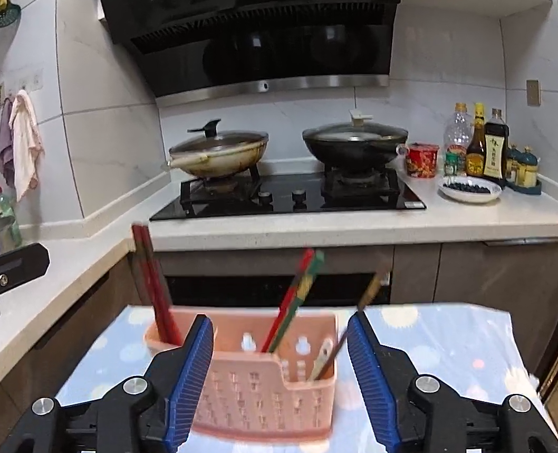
[request] I'm trying to tell which is farther from the camera, the white kitchen counter at x=363, y=225 or the pink caddy at x=273, y=394.
[reply] white kitchen counter
[request] The surface at x=298, y=66 or the surface at x=64, y=50, farther from camera?
[reply] surface at x=298, y=66
[request] So how far is the pink caddy at x=273, y=394 from the white kitchen counter at x=363, y=225? In cm, please. Digits only.
[reply] 51.4
[request] From the camera's point of view, is the surface at x=203, y=329 more than 20 centimetres away?
[reply] no
[request] How much more depth does the surface at x=209, y=303 have than the surface at x=482, y=310? In cm, please. Digits only.
[reply] 38.6
